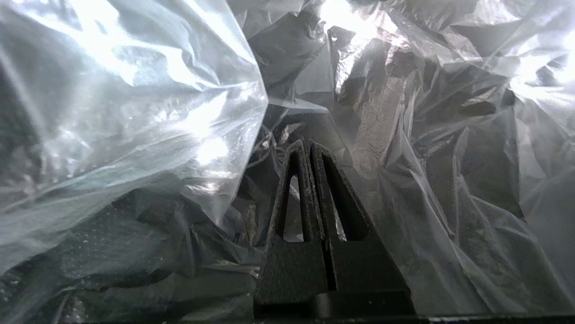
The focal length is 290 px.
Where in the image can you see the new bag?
(135, 112)

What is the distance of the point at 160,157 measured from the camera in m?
0.130

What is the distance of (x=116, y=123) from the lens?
13.1 centimetres

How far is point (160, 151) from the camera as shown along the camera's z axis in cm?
13.0
